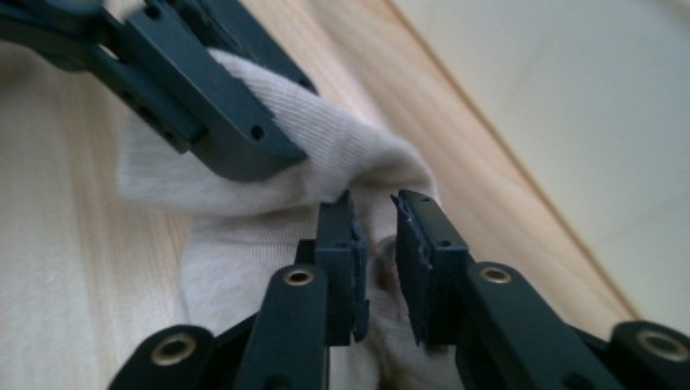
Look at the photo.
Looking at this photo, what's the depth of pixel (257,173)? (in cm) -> 7.4
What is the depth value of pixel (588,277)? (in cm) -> 12.1
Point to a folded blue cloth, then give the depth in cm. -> Not in the image.
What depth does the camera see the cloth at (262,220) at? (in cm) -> 10.7
